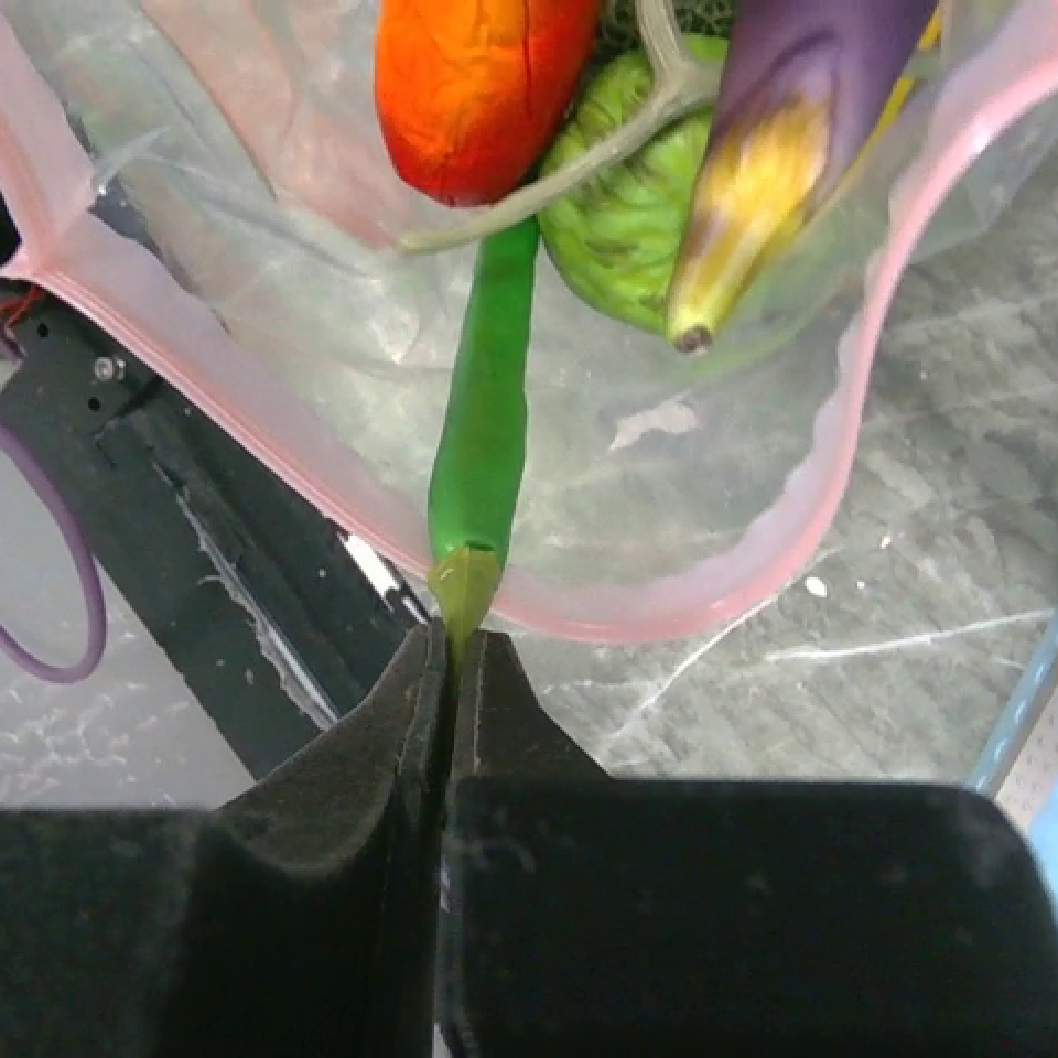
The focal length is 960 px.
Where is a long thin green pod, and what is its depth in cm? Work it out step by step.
Pixel: (477, 472)
Edges: (443, 432), (523, 447)
Span in the image = √((523 - 443)² + (447 - 432)²) = 81 px
Actual span ≈ 1.5 cm
Distance = focal length · actual span / span in the image = 960 · 1.5 / 81 = 17.8 cm
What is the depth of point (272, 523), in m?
0.41
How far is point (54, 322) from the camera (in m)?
0.41
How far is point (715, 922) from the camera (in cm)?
3.1
